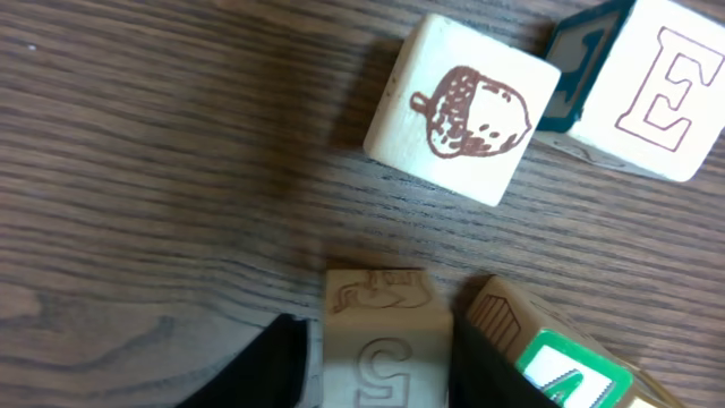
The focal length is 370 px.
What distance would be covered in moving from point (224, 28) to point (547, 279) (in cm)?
12.0

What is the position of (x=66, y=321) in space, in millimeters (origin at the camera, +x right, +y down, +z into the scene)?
(-92, 36, 113)

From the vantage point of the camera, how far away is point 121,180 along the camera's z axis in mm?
104

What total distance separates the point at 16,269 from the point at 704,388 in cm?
22.9

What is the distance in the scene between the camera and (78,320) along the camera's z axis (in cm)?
11.3

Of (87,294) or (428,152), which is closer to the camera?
(428,152)

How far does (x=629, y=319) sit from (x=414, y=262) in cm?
7.6

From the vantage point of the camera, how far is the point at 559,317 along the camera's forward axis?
0.359 ft

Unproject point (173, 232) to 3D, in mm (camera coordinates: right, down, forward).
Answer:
(-56, 8, 108)

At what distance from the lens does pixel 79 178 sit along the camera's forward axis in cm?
10.3

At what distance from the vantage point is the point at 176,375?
0.391 ft

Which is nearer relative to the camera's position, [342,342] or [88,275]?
[342,342]

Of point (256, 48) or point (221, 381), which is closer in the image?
point (221, 381)

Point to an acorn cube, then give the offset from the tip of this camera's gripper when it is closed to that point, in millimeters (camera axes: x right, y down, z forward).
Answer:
(465,108), offset (21, -53, -22)

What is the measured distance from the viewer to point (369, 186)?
0.352 ft

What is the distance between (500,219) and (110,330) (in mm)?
126

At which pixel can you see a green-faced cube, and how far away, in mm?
(572,380), 89 mm

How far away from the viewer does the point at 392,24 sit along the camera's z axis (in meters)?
0.097

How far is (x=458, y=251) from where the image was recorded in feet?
0.370

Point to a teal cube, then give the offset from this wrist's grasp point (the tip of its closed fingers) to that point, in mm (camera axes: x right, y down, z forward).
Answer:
(578, 68), offset (48, -64, -15)
